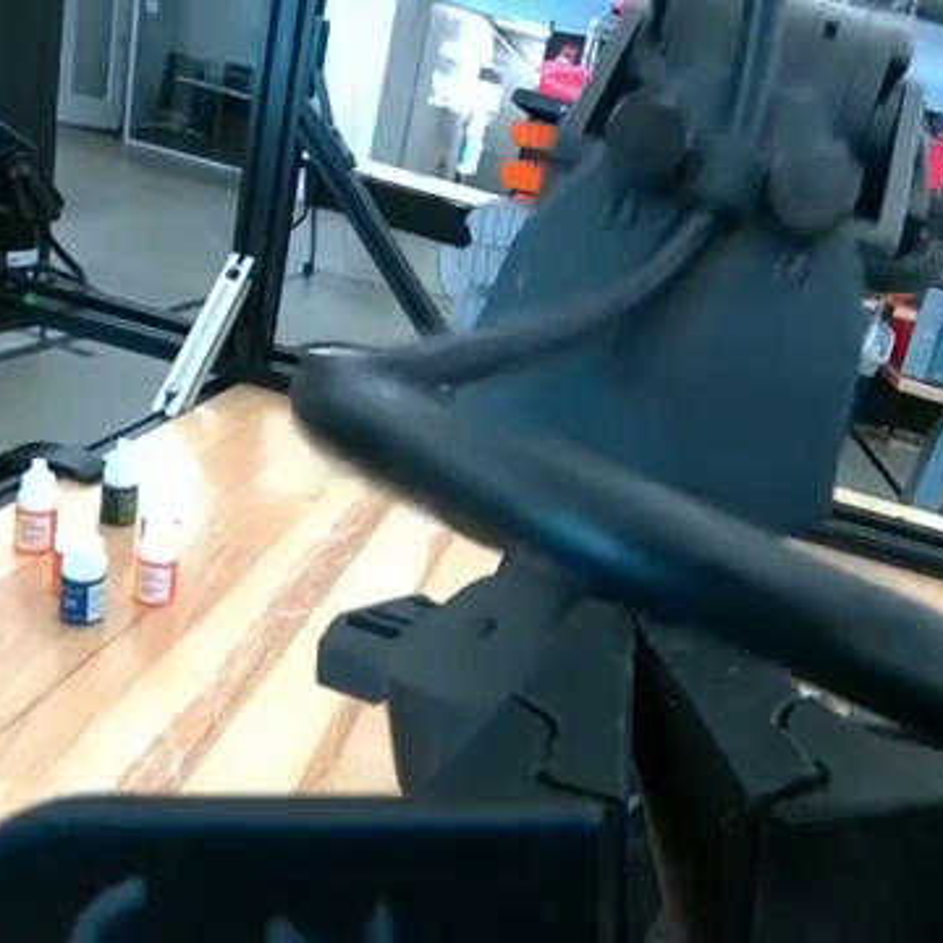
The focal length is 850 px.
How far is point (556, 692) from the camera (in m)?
0.08
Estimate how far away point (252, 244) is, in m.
0.69
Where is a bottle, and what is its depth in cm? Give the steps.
Pixel: (35, 499)
Endpoints: (37, 459), (37, 551)
Size in pixels = 551 - 459 = 92 px
True size ≈ 4.7 cm
Depth = focal length * true size / size in pixels = 850 * 4.7 / 92 = 43.4 cm
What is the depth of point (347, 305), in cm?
332.5
